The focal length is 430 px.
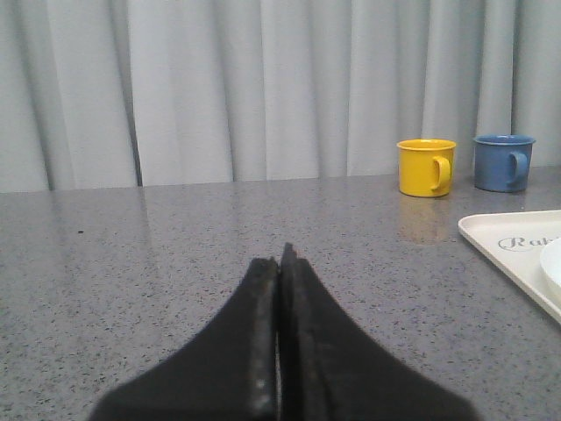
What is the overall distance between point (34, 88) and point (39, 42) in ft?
0.232

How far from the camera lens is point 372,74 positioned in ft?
2.190

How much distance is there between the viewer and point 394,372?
64 mm

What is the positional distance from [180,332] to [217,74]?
45.9 cm

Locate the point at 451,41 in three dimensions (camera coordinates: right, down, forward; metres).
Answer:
(0.258, -0.226, 0.655)

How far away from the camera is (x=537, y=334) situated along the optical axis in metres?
0.280

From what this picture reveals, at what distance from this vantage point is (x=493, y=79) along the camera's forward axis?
67.5 centimetres

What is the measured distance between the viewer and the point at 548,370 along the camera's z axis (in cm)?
24.9

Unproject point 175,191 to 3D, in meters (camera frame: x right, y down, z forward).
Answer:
(-0.166, 0.001, 0.678)

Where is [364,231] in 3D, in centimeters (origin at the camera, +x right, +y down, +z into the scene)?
(9.1, 4.4, 47.1)

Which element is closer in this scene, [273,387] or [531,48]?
[273,387]

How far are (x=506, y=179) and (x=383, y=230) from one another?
0.720ft

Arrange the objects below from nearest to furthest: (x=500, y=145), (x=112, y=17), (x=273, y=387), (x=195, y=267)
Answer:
(x=273, y=387), (x=195, y=267), (x=500, y=145), (x=112, y=17)

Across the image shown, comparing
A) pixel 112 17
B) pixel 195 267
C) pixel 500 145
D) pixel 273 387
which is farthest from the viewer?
pixel 112 17

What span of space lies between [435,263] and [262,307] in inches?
13.20

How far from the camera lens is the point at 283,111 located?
2.230 ft

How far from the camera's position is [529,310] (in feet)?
1.009

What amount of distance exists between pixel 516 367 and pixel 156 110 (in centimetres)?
58.7

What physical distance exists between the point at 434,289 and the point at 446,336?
0.201ft

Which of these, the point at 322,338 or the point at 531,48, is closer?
the point at 322,338

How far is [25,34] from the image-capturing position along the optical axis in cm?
66.0

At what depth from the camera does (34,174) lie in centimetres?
70.4
